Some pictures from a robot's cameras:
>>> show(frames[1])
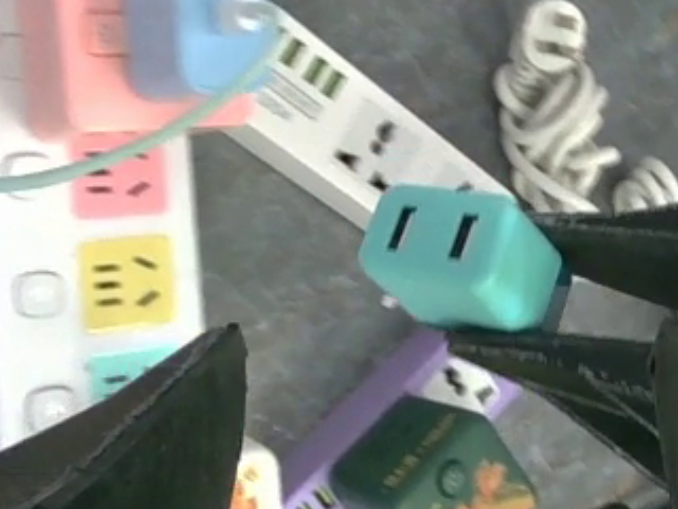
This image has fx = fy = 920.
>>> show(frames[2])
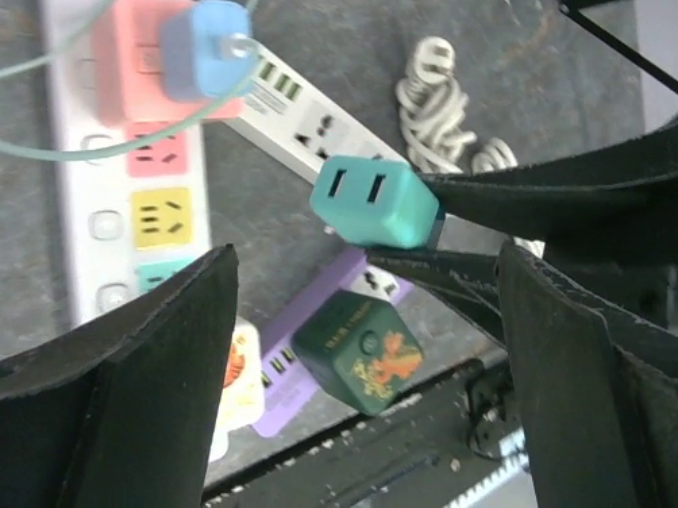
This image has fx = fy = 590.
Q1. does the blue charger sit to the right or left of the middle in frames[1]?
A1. Left

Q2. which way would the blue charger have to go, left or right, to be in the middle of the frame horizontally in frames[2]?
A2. Right

